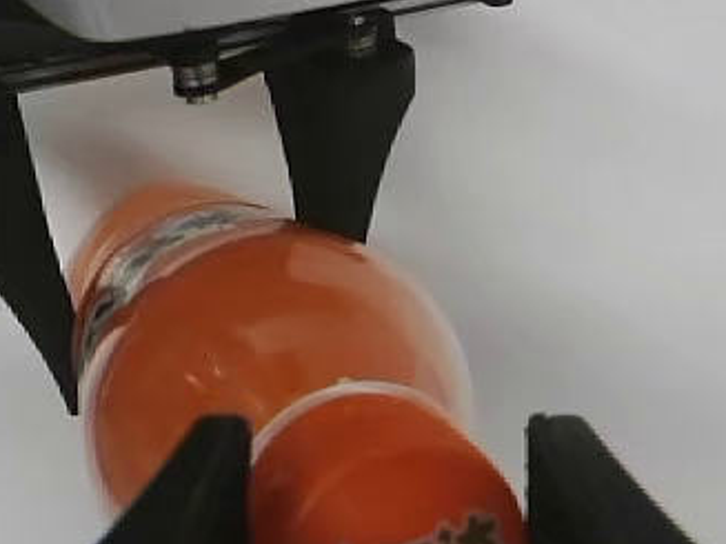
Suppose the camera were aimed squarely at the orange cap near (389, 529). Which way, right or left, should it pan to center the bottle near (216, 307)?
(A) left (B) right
A
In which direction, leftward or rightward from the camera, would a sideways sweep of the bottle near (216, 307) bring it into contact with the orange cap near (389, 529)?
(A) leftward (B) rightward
B
